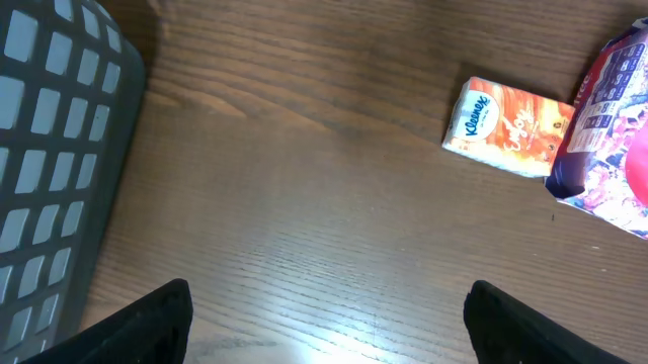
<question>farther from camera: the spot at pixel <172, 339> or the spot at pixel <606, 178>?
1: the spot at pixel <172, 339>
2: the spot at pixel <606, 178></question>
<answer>2</answer>
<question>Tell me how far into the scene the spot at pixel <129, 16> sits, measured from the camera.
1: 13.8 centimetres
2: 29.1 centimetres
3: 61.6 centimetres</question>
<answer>2</answer>
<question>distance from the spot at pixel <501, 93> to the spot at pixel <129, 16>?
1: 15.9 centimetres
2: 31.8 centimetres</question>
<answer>2</answer>
